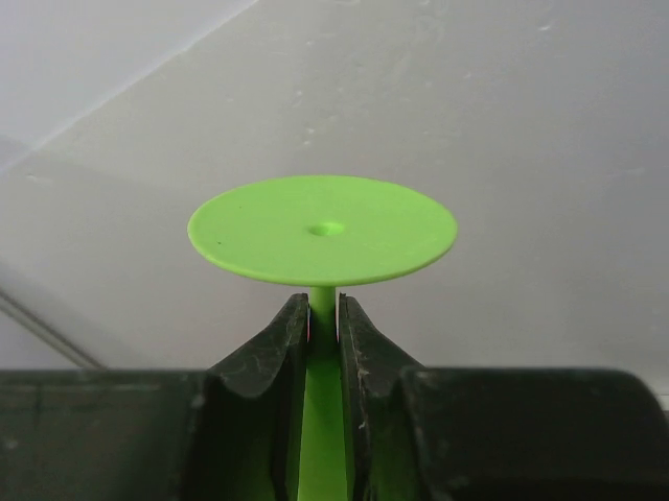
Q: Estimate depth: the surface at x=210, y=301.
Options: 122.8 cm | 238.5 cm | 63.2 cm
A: 63.2 cm
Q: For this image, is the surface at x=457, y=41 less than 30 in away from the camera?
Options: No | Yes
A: Yes
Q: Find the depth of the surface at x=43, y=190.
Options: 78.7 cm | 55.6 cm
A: 55.6 cm
